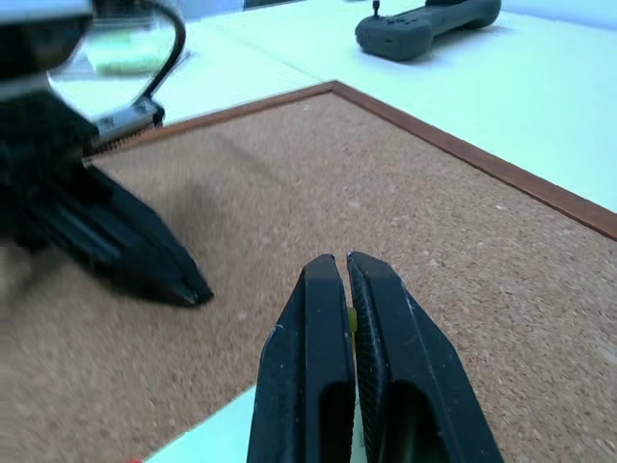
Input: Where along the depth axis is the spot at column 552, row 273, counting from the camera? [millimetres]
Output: I'd say 159 mm.
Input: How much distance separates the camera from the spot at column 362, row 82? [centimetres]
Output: About 35.8 cm from the camera.
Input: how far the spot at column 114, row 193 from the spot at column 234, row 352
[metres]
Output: It comes to 0.084 m.
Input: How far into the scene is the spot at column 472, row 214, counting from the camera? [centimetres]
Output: The spot at column 472, row 214 sits about 19.1 cm away.
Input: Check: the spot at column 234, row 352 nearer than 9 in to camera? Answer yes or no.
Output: Yes
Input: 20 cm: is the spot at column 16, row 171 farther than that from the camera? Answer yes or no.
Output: No
